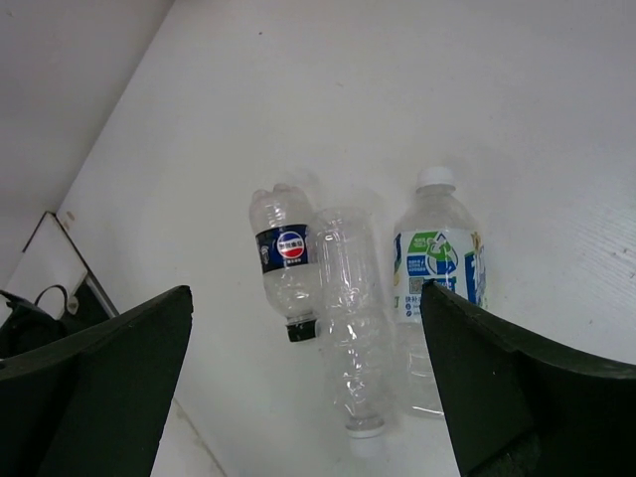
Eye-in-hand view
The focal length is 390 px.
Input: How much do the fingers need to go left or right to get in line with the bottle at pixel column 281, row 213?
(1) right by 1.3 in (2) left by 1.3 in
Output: 2
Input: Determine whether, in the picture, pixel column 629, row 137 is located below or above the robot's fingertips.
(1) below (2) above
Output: 2
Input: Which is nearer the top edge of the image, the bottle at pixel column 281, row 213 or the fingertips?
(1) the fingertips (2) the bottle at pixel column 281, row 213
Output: 2
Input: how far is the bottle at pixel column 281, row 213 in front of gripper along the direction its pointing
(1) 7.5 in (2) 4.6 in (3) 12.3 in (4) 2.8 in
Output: 1
